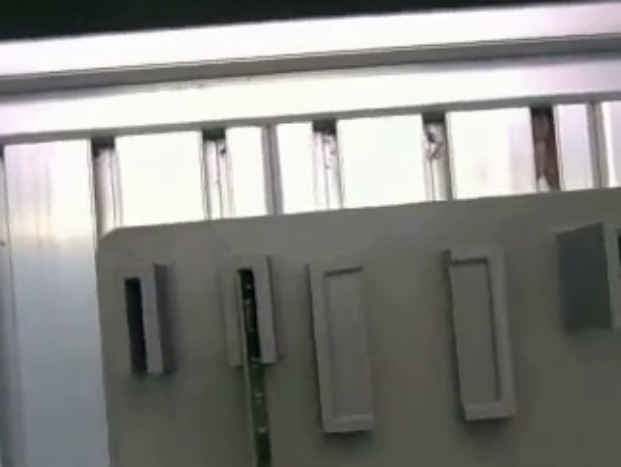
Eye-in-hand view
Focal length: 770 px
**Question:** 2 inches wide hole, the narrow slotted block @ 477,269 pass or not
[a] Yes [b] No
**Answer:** a

